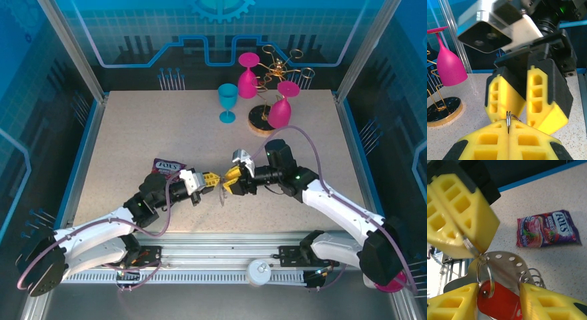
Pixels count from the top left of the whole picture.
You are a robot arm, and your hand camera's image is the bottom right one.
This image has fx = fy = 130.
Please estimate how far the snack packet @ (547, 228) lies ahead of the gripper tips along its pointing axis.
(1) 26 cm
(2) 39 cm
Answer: 1
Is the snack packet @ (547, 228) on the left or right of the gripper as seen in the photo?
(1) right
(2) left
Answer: 1
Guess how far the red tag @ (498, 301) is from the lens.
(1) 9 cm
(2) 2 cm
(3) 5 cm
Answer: 1
